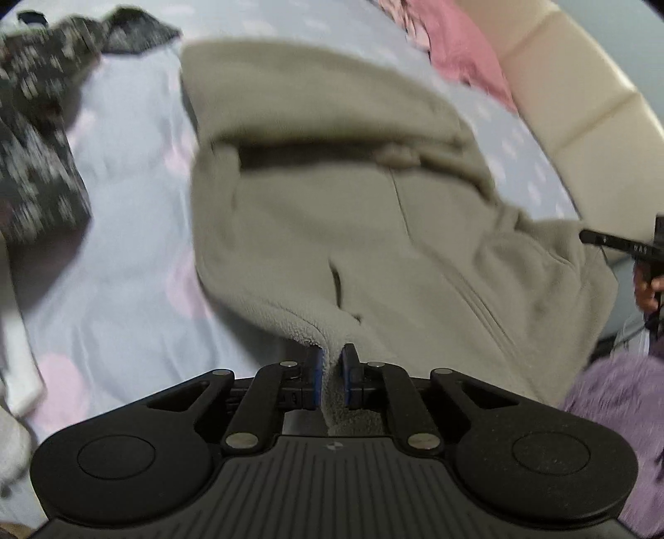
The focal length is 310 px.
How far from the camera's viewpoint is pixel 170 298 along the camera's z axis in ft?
0.829

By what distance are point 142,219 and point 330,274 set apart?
0.203 metres

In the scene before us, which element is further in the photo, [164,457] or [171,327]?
[171,327]

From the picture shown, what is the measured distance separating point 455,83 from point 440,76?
74mm

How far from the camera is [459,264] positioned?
1.268ft

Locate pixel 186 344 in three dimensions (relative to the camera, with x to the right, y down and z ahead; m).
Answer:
(-0.128, 0.060, 0.246)

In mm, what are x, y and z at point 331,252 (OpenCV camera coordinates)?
(-2, -26, 330)

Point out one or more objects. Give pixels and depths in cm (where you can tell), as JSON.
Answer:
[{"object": "pink cloth", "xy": [456, 46], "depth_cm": 73.7}, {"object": "olive-beige fleece jacket", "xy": [352, 232], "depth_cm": 34.8}, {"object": "dark patterned garment", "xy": [37, 137]}]

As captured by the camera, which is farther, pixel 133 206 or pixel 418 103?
pixel 418 103

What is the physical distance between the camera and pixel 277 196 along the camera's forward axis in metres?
0.325

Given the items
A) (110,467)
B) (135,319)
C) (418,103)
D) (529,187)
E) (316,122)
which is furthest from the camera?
(529,187)

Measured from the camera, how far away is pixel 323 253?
0.326 m

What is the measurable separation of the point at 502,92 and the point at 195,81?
1.117 metres

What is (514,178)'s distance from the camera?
67.5 cm

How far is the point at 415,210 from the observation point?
0.410m

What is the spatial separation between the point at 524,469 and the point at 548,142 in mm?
1333

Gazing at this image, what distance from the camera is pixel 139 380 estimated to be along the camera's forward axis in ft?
0.706

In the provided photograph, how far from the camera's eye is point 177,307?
0.253 metres
